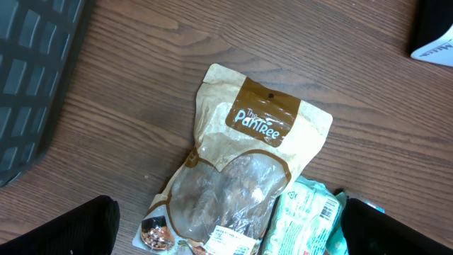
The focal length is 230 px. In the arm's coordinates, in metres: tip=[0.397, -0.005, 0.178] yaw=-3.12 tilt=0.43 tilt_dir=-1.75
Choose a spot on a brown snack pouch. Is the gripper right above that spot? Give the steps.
Brown snack pouch: at (241, 156)
Spot straight below the gripper: (212, 155)
Offset right in the image ≈ 0.030 m
Offset up in the image ≈ -0.001 m
Image right, in the arm's axes = (cos(yaw), sin(yaw)) = (cos(-3.12), sin(-3.12)) = (-1.000, -0.022)
Image up, in the arm's axes = (-sin(yaw), cos(yaw)) = (0.022, -1.000)
Move = offset right · image right + offset up · image up = 0.030 · (-1.000, -0.022) + (-0.001) · (0.022, -1.000) = (-0.030, 0.000) m
Target = tip + move = (0.397, -0.005) + (-0.030, 0.000) = (0.367, -0.005) m
Length of the move = √((-0.030)² + 0.000²) = 0.030 m
Lined up (within 0.02 m)? 0.030 ≥ 0.02, so no
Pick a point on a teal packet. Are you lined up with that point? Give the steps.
Teal packet: at (304, 219)
Spot straight below the gripper: (212, 155)
Offset right in the image ≈ 0.109 m
Offset up in the image ≈ -0.079 m
Image right, in the arm's axes = (cos(yaw), sin(yaw)) = (cos(-3.12), sin(-3.12)) = (-1.000, -0.022)
Image up, in the arm's axes = (-sin(yaw), cos(yaw)) = (0.022, -1.000)
Move = offset right · image right + offset up · image up = 0.109 · (-1.000, -0.022) + (-0.079) · (0.022, -1.000) = (-0.111, 0.077) m
Target = tip + move = (0.397, -0.005) + (-0.111, 0.077) = (0.286, 0.072) m
Length of the move = √((-0.111)² + 0.077²) = 0.135 m
Lined up (within 0.02 m)? 0.135 ≥ 0.02, so no
